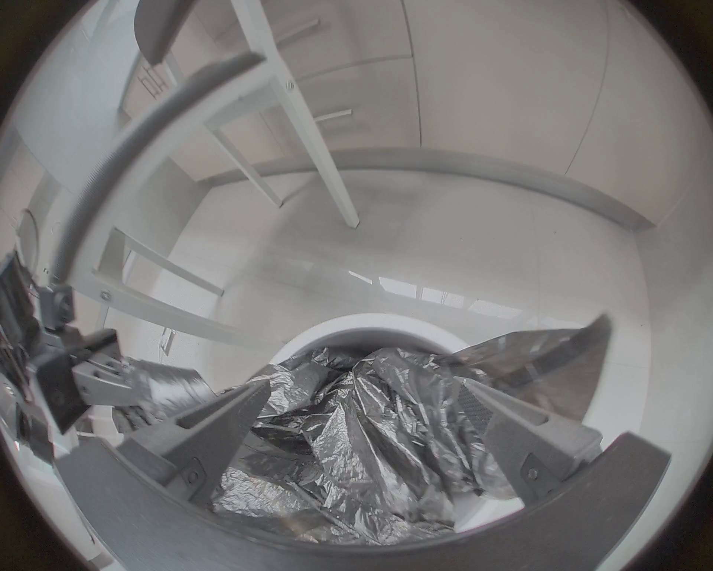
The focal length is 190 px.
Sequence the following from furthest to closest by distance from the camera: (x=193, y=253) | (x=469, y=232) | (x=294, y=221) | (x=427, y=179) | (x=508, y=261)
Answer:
(x=193, y=253) → (x=294, y=221) → (x=427, y=179) → (x=469, y=232) → (x=508, y=261)

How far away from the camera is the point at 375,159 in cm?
55.6

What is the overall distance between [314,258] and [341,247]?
7.8 centimetres

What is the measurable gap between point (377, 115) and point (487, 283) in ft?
1.52

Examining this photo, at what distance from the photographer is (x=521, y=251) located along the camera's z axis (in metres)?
0.37

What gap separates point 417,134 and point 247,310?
2.143 ft

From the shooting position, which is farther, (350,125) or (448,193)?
(448,193)

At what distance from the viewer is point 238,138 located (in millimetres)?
520

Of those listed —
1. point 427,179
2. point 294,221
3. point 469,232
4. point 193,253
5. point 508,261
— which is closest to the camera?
point 508,261

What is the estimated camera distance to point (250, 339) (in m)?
0.33

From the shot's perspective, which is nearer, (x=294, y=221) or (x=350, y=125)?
(x=350, y=125)

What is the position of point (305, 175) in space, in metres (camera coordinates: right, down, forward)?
(-0.199, -0.433, 0.682)

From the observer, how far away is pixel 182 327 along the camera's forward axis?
0.22m

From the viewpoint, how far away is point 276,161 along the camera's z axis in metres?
0.67

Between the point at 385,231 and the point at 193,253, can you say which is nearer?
the point at 385,231

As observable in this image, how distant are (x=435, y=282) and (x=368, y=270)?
156mm

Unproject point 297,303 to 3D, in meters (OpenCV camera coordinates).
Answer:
(-0.150, 0.044, 0.476)

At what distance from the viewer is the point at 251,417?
7.0 cm

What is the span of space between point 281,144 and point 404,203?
17.96 inches

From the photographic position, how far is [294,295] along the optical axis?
0.49 metres

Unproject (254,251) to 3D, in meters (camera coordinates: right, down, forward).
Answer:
(-0.345, -0.116, 0.599)

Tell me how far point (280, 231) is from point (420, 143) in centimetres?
48.6

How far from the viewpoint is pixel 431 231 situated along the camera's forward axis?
0.45 meters
